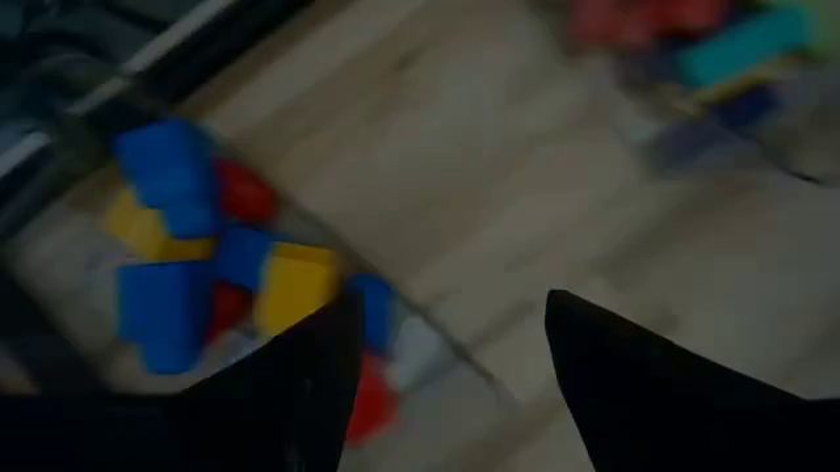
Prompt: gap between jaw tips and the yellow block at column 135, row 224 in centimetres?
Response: 20.9

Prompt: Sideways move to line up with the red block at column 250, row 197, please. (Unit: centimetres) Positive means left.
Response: +11.1

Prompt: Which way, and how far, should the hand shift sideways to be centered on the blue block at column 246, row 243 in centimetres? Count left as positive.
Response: +11.1

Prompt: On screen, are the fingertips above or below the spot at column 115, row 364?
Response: above

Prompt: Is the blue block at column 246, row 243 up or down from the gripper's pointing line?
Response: down

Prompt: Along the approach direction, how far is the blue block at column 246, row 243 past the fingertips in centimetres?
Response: 12.9

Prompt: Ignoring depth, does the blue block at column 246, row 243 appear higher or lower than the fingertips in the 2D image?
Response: higher

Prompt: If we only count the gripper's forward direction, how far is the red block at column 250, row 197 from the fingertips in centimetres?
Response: 14.1

